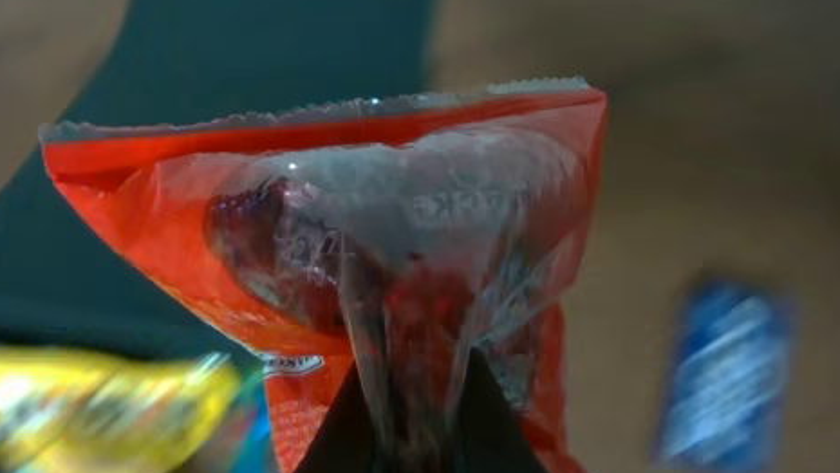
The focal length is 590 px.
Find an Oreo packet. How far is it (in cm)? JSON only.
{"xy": [728, 378], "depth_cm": 27.2}
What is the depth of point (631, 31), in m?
0.323
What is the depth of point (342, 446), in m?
0.063
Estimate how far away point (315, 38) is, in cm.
34.9
